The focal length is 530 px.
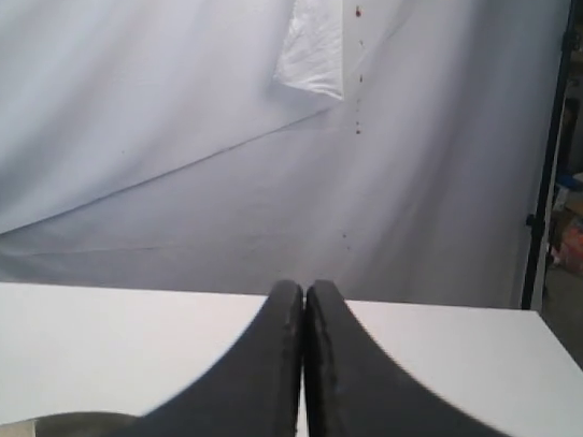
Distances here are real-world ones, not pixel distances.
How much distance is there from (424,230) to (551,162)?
32.3 centimetres

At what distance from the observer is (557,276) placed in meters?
2.616

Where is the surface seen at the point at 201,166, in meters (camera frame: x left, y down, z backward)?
(0.207, -0.119, -1.221)

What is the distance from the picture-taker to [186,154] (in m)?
1.211

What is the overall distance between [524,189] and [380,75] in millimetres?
439

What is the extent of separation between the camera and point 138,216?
1251 mm

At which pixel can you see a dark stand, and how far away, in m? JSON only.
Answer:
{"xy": [549, 156], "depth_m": 1.217}

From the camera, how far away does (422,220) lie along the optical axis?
127.3 cm

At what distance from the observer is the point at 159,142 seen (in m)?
1.199

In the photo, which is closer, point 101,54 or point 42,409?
point 42,409

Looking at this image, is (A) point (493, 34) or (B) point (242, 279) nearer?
(A) point (493, 34)

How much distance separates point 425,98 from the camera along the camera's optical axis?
3.894 ft

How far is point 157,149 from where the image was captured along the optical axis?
1.204m

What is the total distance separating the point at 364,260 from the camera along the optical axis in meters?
1.297

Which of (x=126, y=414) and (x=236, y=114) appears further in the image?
(x=236, y=114)

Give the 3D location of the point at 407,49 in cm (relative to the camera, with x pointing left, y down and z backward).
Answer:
(-25.4, -37.2, -115.6)

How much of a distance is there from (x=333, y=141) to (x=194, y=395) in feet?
3.813

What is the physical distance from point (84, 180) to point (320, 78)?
580 millimetres
